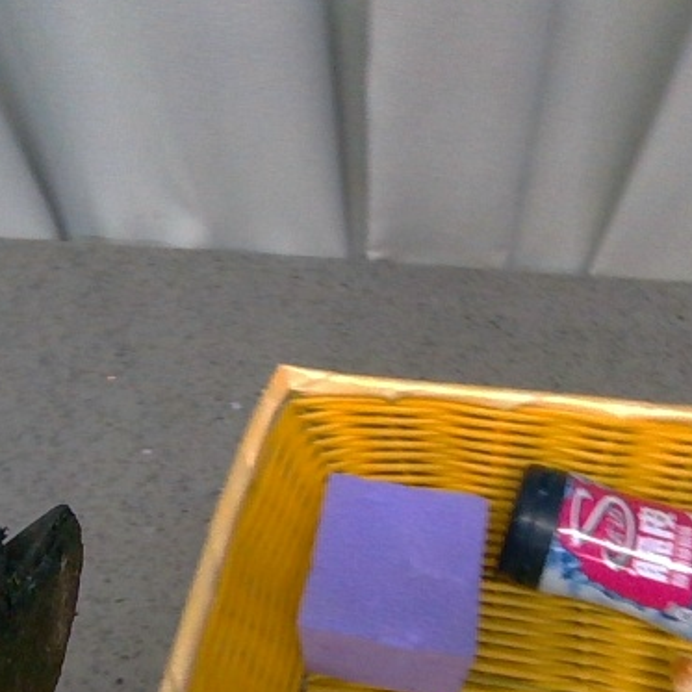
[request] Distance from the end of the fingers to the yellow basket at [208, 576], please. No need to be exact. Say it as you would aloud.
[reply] seventeen centimetres
